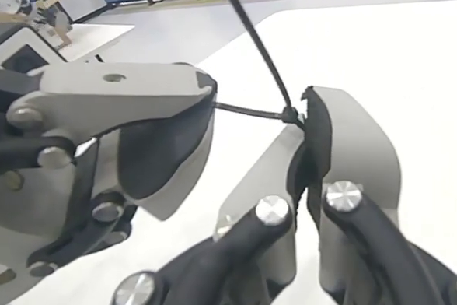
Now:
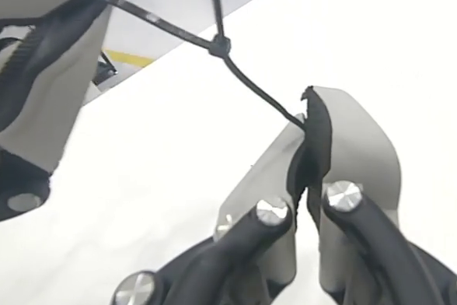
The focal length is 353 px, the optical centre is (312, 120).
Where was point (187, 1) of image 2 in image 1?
[196, 25]
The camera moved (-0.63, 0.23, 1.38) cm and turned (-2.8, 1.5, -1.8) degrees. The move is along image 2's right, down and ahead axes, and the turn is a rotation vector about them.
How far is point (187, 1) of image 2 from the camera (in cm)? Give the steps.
Same point in image 1: (196, 25)
Lens distortion: small
Without the rotation = (196, 25) rotated by (2.8, -1.5, 1.8) degrees = (187, 1)
Shift in x = 187 - 187 = 0 px, too small to triangulate
Estimated depth ≈ 292.4 cm
